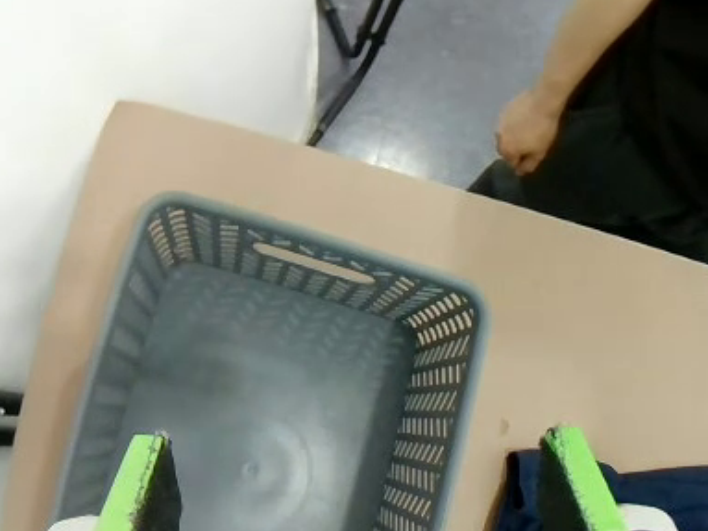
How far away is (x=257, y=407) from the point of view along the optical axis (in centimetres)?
49.4

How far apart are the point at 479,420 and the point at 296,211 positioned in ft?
0.735

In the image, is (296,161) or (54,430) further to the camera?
(296,161)

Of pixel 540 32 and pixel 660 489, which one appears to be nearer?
pixel 660 489

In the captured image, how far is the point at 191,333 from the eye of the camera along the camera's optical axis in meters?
0.497

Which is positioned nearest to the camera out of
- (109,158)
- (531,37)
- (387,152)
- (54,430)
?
(54,430)

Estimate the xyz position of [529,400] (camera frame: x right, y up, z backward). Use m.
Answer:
(0.145, -0.113, -0.539)

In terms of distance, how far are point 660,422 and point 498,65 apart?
1.306 meters

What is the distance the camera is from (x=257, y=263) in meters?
0.477

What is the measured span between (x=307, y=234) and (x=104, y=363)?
0.481ft

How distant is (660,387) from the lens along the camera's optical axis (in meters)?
0.563

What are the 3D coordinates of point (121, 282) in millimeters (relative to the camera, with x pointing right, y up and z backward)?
(-137, -10, -379)

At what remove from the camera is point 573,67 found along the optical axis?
66.2cm

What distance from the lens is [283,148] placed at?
1.791 feet

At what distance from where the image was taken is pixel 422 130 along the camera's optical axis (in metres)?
1.587

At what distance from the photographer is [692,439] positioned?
1.833ft

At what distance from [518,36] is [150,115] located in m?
1.418

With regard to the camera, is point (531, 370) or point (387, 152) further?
point (387, 152)

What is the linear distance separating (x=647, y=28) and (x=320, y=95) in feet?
3.449

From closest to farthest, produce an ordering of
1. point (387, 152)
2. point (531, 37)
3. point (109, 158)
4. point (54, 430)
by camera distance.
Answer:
point (54, 430)
point (109, 158)
point (387, 152)
point (531, 37)

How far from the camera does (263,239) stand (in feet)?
1.377

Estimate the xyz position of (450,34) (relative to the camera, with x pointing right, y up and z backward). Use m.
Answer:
(0.246, 0.603, -1.668)

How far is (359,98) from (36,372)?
1236 millimetres
